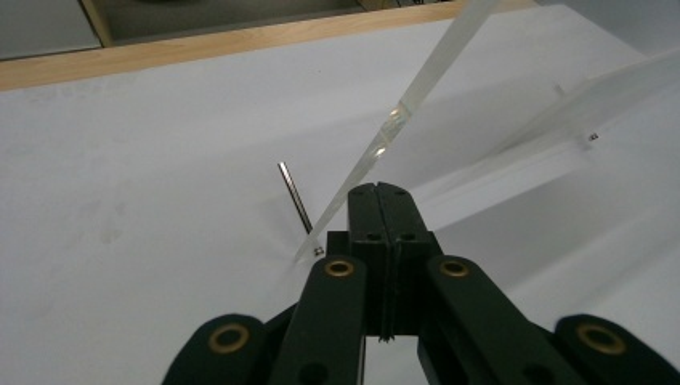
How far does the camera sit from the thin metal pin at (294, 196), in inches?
10.7 in
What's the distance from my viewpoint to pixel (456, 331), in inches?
2.3 in
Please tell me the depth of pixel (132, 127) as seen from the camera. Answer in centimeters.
29.6 cm
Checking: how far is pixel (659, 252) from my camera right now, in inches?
11.1 in
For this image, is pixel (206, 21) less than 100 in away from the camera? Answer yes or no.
yes
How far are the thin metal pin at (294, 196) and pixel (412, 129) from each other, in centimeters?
14.0 cm
